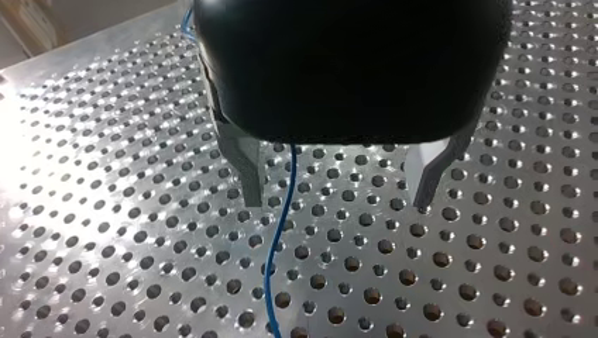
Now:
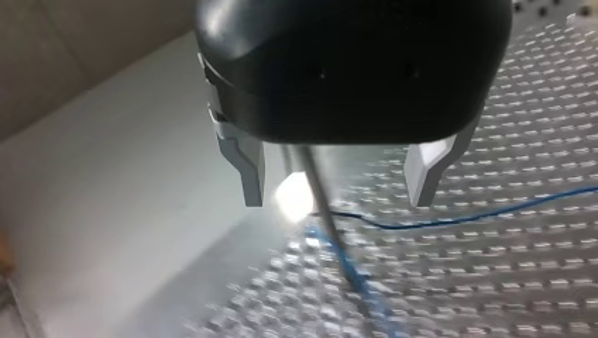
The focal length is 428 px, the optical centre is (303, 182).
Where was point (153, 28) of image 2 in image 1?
out of view
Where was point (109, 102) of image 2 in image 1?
out of view
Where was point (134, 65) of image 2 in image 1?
out of view
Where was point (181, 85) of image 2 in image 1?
out of view
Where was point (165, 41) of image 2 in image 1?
out of view
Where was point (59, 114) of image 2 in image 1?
out of view
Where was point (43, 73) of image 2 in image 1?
out of view
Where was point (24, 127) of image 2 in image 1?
out of view
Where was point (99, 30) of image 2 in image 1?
out of view
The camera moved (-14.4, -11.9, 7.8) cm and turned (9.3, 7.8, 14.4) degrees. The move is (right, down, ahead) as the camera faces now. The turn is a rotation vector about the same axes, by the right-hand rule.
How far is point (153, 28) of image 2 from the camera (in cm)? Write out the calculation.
Same point in image 1: out of view, so can't triangulate
Estimated depth ~ 229.7 cm
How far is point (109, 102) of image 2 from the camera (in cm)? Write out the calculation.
Same point in image 1: out of view, so can't triangulate
Estimated depth ~ 208.1 cm
